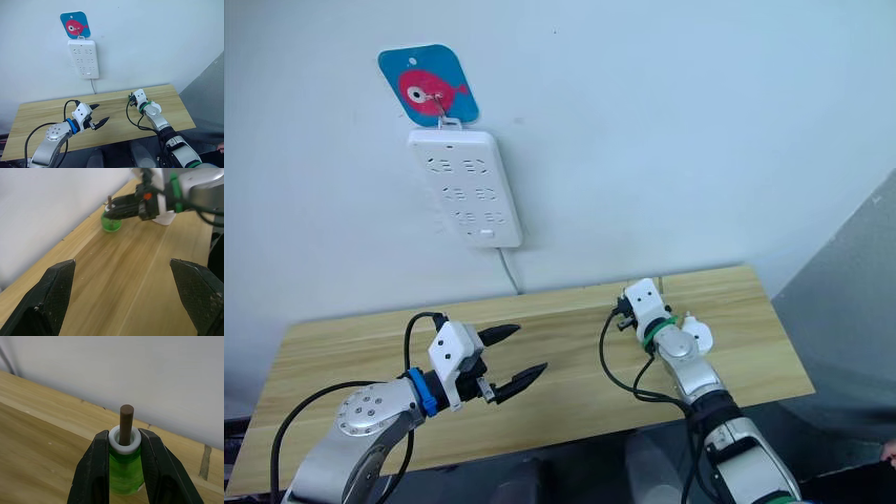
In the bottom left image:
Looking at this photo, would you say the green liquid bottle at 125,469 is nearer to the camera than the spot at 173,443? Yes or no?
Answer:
Yes
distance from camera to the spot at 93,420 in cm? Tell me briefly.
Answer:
The spot at 93,420 sits 16.5 cm from the camera.
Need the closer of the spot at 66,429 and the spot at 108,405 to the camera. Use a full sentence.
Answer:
Checking the spot at 66,429 against the spot at 108,405, the one with less depth is the spot at 66,429.
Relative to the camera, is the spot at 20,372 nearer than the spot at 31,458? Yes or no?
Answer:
No
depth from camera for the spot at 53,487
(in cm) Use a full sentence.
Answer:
From the lens, the spot at 53,487 is about 11.9 cm away.
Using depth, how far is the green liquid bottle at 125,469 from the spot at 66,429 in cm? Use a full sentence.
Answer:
The 3D distance between the green liquid bottle at 125,469 and the spot at 66,429 comes to 9.0 cm.
